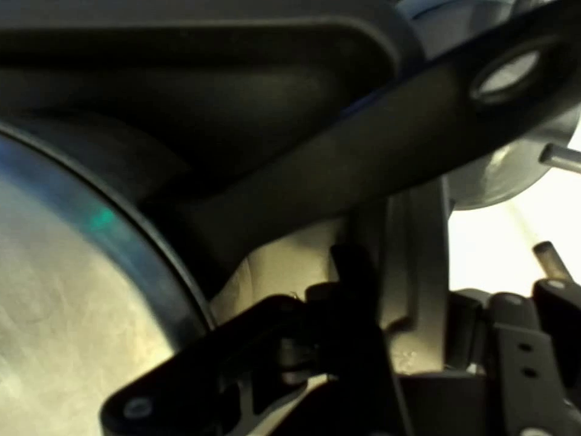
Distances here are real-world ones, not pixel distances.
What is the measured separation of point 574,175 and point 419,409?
158mm

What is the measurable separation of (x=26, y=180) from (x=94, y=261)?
0.96 inches

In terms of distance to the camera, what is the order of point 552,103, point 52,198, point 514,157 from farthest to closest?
1. point 514,157
2. point 52,198
3. point 552,103

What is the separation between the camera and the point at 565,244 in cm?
20.6

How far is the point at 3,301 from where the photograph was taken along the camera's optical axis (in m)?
0.116

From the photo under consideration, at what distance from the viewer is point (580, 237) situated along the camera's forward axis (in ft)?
0.667

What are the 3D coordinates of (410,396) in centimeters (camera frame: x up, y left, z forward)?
(-3.4, -2.3, 8.4)

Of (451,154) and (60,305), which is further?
(60,305)

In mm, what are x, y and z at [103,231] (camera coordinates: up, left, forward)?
(-3, 45, 105)

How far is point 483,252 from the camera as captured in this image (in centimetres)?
21.6

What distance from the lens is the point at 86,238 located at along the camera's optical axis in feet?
0.340

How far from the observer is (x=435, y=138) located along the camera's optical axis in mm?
85

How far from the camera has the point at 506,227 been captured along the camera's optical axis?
0.209m

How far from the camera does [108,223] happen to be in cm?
10.5

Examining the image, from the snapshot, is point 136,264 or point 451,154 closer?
point 451,154

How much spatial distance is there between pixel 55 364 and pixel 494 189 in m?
0.169

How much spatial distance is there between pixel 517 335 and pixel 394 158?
0.048 metres

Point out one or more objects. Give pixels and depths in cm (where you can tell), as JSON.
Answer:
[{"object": "dark rectangular tray", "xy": [187, 79]}, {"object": "round silver lid", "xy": [36, 260], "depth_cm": 10.9}]
